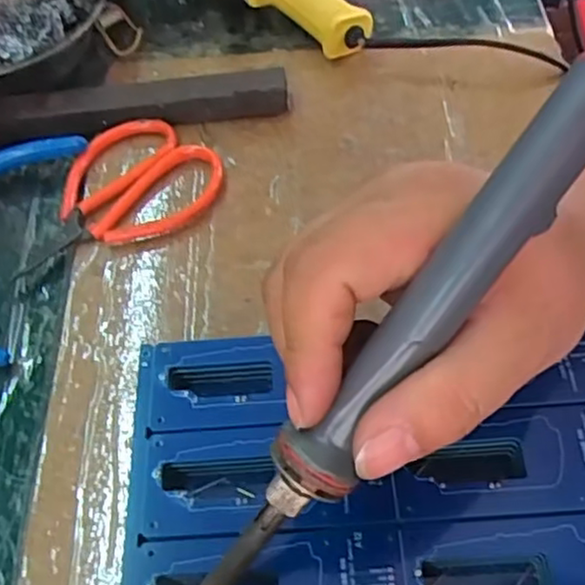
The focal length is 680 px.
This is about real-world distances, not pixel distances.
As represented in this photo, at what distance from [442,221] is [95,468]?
171 mm

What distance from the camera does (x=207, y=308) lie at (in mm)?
310

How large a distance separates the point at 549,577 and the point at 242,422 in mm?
120

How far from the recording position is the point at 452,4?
0.43m

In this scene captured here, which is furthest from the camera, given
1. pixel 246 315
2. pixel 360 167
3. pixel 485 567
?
pixel 360 167

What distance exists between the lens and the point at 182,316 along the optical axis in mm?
309

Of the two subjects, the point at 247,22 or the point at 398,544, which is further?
the point at 247,22

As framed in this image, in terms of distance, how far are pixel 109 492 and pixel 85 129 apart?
0.679 ft

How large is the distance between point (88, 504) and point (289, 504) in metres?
0.10

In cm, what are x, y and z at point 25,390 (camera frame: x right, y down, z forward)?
(-11.7, 4.4, 29.5)

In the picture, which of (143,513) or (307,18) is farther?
(307,18)

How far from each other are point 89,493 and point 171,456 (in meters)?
0.04

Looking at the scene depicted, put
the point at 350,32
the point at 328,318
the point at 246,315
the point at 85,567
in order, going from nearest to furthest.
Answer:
the point at 328,318
the point at 85,567
the point at 246,315
the point at 350,32

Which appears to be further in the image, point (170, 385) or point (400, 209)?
point (170, 385)

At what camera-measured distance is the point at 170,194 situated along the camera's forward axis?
0.35 meters

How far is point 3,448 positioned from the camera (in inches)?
10.99

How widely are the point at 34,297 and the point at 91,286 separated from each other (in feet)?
0.10

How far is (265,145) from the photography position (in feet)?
1.21

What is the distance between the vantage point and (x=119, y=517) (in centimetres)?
25.6

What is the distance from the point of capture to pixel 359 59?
15.67 inches

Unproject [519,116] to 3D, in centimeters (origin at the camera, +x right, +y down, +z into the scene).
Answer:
(12.1, -9.3, 37.0)

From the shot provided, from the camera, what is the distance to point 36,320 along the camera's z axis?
1.040 ft

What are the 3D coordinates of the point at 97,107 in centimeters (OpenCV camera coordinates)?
(-10.3, -9.7, 37.1)
